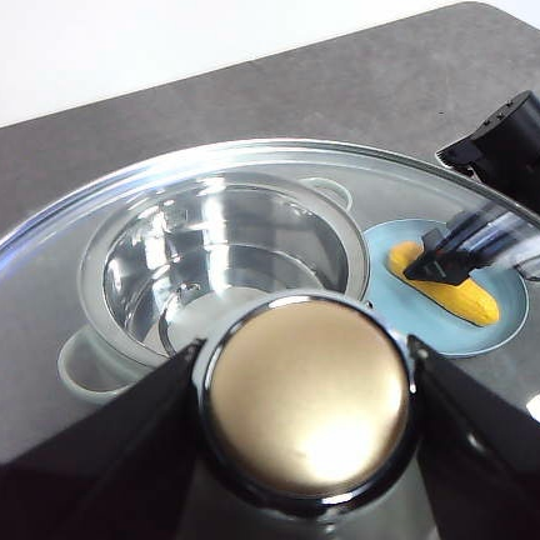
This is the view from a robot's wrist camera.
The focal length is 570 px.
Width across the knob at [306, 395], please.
3.9 centimetres.
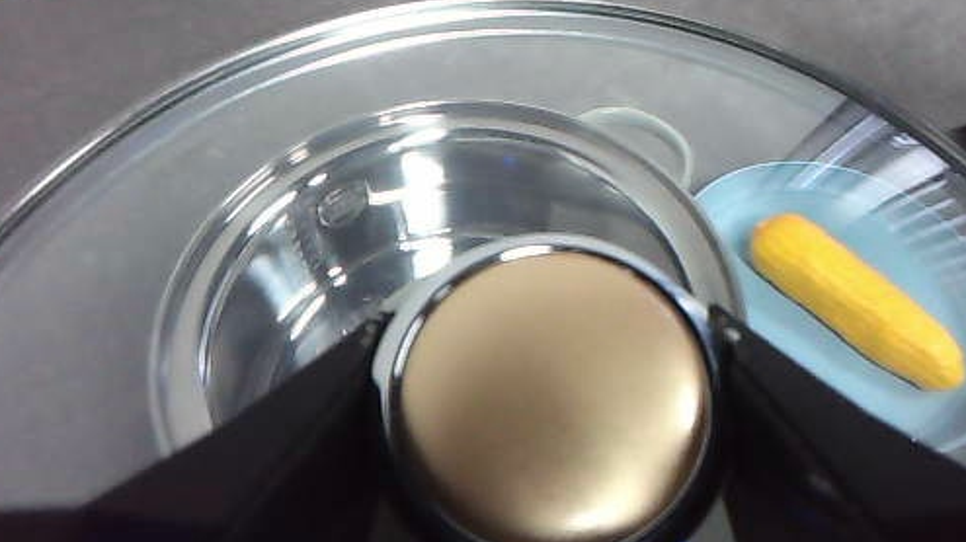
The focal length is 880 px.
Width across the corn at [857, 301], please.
4.4 centimetres.
